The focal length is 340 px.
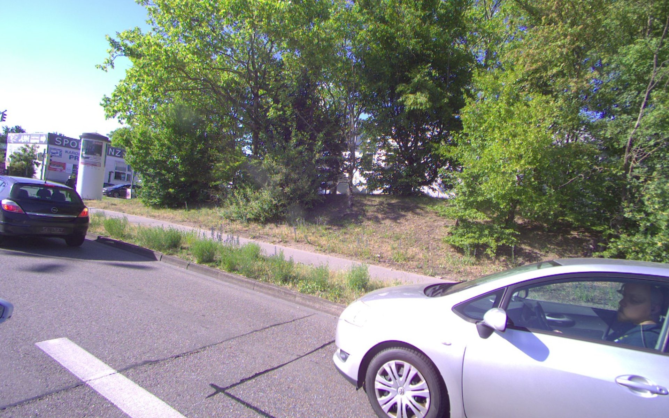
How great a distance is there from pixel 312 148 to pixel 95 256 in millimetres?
10617

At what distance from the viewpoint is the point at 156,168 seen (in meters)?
17.2

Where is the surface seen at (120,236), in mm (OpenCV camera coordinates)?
(-5974, 484, 9541)

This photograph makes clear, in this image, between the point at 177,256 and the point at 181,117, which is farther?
the point at 181,117

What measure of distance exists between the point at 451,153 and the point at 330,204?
570cm

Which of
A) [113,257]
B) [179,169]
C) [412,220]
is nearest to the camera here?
[113,257]

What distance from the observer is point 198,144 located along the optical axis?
694 inches

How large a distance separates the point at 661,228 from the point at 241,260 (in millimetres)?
8985

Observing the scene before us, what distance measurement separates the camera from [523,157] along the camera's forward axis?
32.2 feet

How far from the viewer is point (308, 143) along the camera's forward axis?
1626 cm

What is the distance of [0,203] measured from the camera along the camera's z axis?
22.6ft

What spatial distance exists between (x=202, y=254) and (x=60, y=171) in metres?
52.9

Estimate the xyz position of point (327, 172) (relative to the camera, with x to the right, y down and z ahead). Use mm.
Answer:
(-445, -2347, 18248)

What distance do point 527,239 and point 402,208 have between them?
4.87 metres

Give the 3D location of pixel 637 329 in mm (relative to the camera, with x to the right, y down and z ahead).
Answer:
(2621, 928, 2993)

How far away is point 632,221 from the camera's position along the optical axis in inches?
340

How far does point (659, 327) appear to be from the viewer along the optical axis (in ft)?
7.36

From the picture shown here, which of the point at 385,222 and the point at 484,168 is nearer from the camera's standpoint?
the point at 484,168

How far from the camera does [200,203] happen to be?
1777 cm

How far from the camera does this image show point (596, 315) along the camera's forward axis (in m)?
3.27

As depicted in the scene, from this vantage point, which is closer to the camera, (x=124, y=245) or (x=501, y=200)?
(x=124, y=245)

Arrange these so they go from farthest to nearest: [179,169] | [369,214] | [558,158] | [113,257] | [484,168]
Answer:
[179,169]
[369,214]
[558,158]
[484,168]
[113,257]

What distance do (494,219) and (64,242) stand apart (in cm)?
1225
